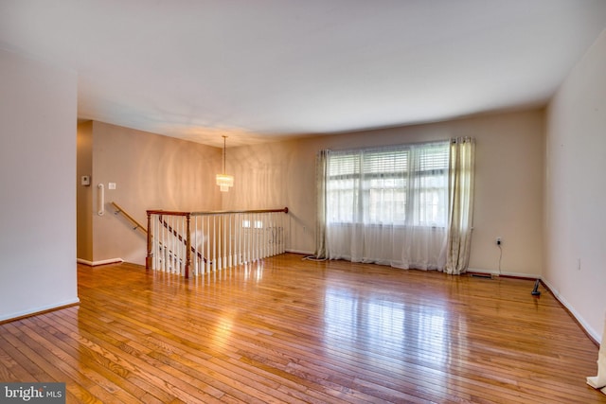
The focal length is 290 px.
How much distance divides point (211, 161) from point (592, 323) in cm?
698

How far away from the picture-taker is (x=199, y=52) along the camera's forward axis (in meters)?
2.62

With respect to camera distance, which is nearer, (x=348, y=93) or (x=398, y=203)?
(x=348, y=93)

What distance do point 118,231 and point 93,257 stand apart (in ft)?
1.95

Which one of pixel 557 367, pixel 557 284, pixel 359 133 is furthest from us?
pixel 359 133

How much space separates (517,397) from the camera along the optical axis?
5.59ft

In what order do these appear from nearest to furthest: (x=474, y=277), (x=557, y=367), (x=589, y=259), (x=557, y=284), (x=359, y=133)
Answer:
(x=557, y=367) < (x=589, y=259) < (x=557, y=284) < (x=474, y=277) < (x=359, y=133)

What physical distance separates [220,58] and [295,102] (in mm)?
1411

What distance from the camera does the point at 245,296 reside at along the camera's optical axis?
11.4 feet

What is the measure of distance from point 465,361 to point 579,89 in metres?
2.78

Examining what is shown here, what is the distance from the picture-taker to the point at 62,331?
98.8 inches

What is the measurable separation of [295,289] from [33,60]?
3.74 metres

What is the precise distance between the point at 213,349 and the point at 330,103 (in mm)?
3246

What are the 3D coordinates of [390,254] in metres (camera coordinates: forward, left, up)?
(5.25, -1.59, -0.97)

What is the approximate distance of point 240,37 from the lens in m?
2.37

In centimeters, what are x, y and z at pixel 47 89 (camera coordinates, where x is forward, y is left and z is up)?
(295, 261, 115)

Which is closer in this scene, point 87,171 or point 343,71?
point 343,71

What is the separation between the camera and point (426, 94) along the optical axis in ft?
11.8

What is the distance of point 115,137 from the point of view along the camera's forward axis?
17.4 ft

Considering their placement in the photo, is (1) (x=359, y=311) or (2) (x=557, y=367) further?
(1) (x=359, y=311)

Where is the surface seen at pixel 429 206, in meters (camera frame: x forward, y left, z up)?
(4.87, -2.13, -0.08)

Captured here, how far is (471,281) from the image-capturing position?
4.21 meters

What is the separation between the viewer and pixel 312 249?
6.14 m
